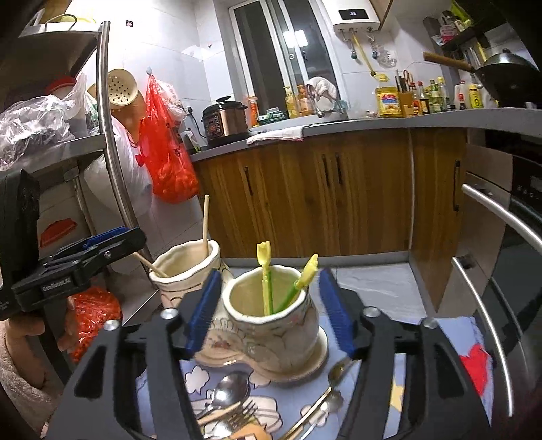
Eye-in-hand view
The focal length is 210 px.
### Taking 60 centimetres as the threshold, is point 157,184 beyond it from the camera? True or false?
true

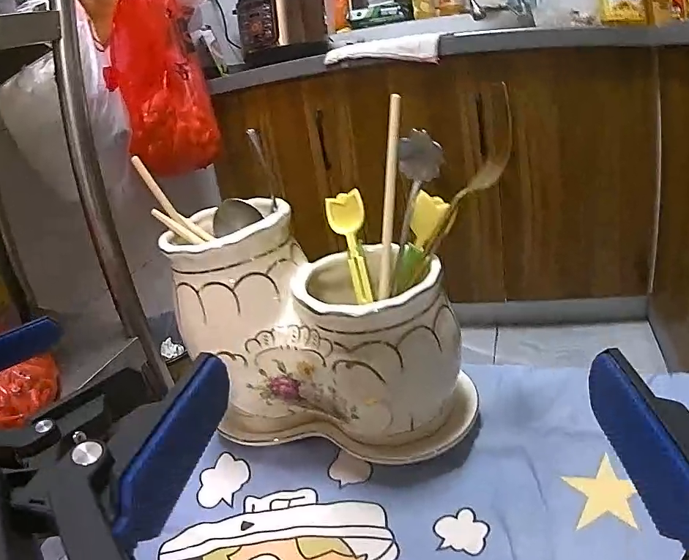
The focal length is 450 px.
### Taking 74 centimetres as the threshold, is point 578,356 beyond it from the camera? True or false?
true

